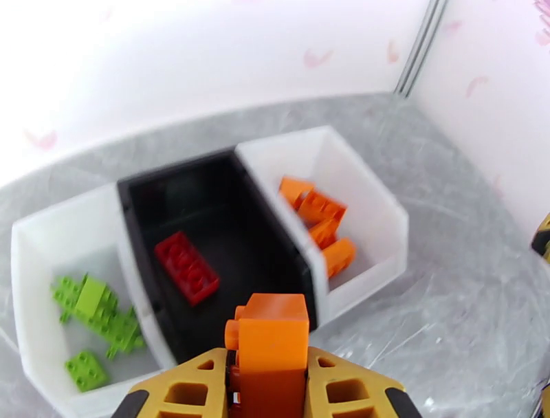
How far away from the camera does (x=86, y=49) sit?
261mm

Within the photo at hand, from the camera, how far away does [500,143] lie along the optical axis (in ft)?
1.486

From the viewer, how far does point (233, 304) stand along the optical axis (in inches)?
10.45

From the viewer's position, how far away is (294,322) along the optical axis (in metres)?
0.072

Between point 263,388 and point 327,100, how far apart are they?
0.530 m

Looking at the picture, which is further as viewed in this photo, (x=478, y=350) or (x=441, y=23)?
(x=441, y=23)

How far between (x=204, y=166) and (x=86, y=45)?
0.800 feet

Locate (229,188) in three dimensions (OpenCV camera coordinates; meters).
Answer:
(-0.037, -0.029, 0.290)

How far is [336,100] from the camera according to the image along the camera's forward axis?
51.7 centimetres

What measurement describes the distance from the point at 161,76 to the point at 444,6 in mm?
635

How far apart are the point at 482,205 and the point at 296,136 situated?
1.280ft

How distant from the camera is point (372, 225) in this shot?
0.980 feet

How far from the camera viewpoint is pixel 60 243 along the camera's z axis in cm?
23.1

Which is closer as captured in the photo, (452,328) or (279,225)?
(279,225)

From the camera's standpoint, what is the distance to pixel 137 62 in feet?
1.050

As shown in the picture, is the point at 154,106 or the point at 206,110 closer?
the point at 154,106

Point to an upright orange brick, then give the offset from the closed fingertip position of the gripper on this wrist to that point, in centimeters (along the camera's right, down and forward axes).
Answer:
(273, 337), offset (-0.1, -1.7, -1.8)

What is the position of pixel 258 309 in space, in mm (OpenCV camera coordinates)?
(-2, 27, 82)
